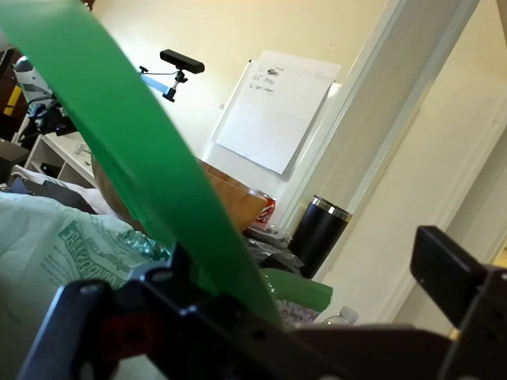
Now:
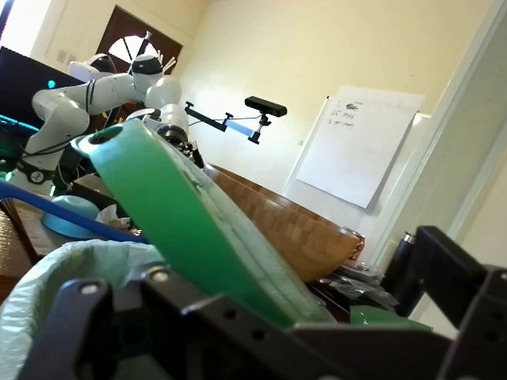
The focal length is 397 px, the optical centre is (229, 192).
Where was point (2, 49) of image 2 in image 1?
out of view
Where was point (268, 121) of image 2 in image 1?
[184, 78]
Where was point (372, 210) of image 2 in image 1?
[287, 175]
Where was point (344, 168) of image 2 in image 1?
[263, 134]
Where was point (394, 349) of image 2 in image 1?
on the gripper
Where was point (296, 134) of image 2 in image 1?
[217, 97]
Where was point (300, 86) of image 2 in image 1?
[223, 47]
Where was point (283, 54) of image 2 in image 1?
[207, 12]
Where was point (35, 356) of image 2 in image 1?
on the gripper
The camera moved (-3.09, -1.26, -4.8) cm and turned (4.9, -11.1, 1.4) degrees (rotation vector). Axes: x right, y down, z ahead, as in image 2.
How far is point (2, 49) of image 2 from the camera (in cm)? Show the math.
In image 1: out of view, so can't triangulate
Estimated depth ≈ 140.4 cm
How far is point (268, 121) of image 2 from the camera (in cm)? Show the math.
In image 1: (184, 78)
Lens distortion: small
Corrected for the turn = (184, 78) rotated by (-4.9, 11.1, -1.4) degrees = (259, 115)
Parallax in x = 259 - 268 = -9 px, too small to triangulate
Estimated depth ≈ 128.1 cm
